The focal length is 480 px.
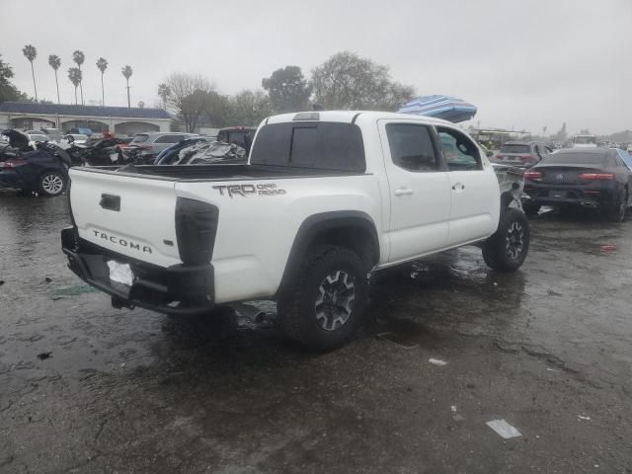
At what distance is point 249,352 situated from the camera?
12.4ft

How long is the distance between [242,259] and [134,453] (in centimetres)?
123

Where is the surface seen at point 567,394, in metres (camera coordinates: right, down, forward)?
(1.67, 1.05, 3.18)

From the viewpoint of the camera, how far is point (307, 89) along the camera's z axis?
67312 millimetres

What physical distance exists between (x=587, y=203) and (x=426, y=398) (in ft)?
26.8

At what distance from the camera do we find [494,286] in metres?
5.54

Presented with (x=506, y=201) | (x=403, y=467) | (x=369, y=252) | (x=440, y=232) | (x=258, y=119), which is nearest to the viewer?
(x=403, y=467)

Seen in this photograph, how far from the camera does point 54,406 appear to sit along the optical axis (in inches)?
115

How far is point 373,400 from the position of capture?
3.07m

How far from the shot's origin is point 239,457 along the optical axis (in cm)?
250

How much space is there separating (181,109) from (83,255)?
55.3 metres

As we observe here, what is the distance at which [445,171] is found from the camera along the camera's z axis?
472 cm

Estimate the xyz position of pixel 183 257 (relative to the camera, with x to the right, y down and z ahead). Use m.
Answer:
(-0.78, 0.12, 2.83)

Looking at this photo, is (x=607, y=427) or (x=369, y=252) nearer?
(x=607, y=427)

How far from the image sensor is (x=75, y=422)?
2.78m

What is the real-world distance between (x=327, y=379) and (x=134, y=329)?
1.84m

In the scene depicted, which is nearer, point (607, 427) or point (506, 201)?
point (607, 427)

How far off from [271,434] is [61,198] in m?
11.4

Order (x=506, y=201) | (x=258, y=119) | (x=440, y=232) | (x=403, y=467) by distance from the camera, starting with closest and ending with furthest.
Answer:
(x=403, y=467), (x=440, y=232), (x=506, y=201), (x=258, y=119)

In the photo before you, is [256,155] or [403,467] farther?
[256,155]

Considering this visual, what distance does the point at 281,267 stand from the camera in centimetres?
324

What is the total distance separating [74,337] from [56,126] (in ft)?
211

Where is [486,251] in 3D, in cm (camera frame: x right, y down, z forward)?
(214, 18, 602)
